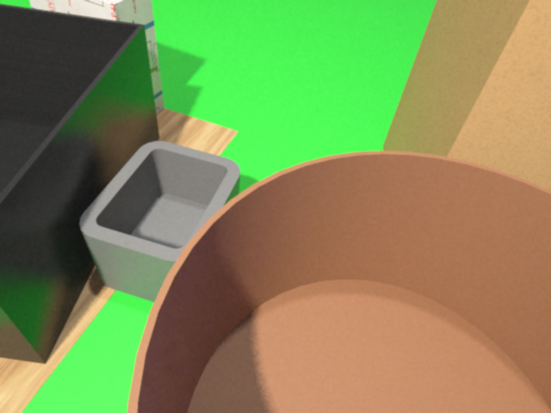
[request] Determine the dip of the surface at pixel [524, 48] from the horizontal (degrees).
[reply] 90
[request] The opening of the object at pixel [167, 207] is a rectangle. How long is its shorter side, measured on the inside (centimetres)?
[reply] 5.1
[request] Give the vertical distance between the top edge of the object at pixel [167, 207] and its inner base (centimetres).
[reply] 4.1
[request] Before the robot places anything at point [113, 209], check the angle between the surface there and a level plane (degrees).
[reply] 90
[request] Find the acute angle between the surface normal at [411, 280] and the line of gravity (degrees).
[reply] 87
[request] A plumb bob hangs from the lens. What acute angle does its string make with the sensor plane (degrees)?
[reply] 46
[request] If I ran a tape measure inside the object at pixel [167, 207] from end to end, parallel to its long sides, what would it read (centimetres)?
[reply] 6.9
